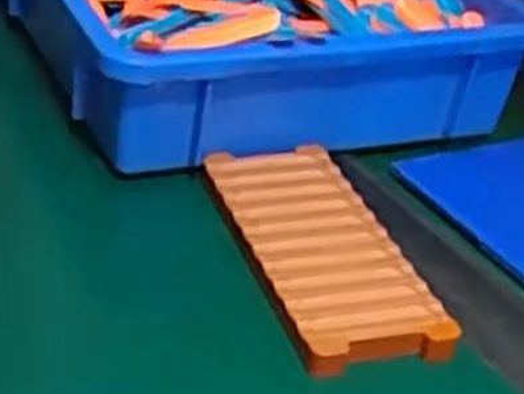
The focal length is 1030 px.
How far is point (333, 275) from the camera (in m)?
0.528
